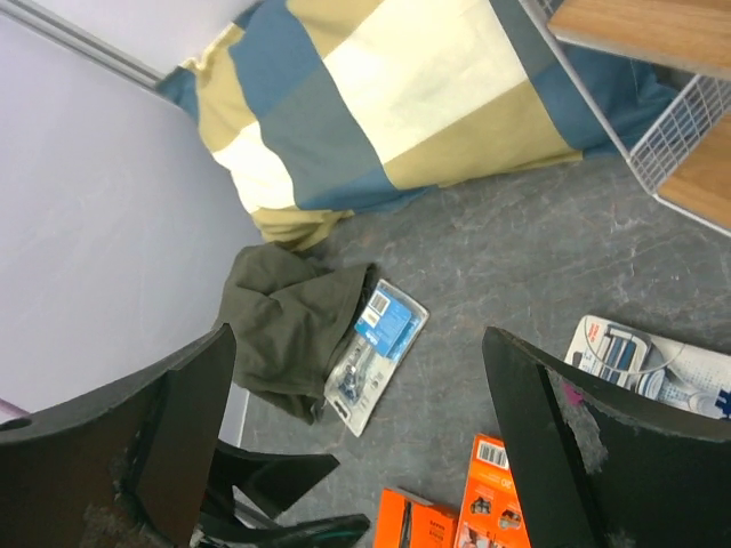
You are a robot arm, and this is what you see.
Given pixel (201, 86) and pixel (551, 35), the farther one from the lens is pixel (201, 86).
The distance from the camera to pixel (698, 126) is 378 millimetres.
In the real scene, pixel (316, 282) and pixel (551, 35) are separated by 456 millimetres, point to point.
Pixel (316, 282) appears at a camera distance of 650 millimetres.
